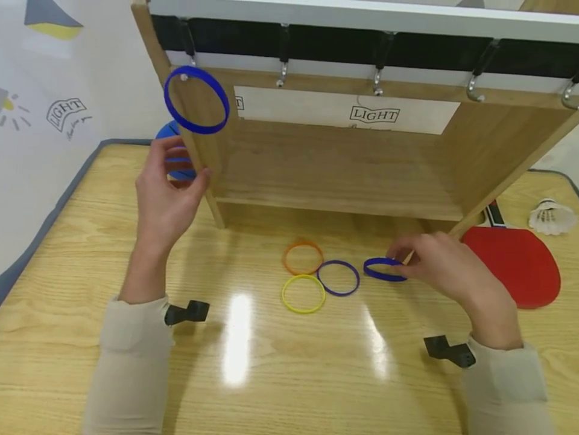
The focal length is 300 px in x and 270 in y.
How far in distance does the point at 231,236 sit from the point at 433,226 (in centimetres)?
37.1

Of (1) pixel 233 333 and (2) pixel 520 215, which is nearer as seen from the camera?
(1) pixel 233 333

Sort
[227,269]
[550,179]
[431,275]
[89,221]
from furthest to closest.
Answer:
[550,179]
[89,221]
[227,269]
[431,275]

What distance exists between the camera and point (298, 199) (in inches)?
17.76

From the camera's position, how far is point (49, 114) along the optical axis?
52.2cm

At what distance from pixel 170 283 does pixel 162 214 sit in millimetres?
195

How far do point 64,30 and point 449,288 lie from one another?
62.7cm

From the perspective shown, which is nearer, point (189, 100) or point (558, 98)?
point (558, 98)

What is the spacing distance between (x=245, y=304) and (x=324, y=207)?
8.03 inches

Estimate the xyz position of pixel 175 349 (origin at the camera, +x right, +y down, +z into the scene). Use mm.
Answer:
(-160, 206, 426)

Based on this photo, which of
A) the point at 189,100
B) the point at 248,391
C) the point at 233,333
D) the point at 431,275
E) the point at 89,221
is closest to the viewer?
the point at 189,100

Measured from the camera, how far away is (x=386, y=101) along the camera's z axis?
54.7cm

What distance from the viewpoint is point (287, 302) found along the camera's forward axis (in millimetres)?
465

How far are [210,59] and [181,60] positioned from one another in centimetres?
2.6

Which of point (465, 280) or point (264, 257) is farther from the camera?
point (264, 257)

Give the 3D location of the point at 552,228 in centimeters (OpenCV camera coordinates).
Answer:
(47.9, 2.2, 54.8)

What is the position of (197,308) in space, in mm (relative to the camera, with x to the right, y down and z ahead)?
(-115, 128, 382)

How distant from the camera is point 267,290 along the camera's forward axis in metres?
0.48

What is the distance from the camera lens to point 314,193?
45.6 cm

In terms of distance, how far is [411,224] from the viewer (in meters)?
0.56

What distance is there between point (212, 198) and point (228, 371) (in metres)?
0.27

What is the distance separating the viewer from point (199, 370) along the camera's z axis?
41.2 cm

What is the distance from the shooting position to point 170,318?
34.3 cm
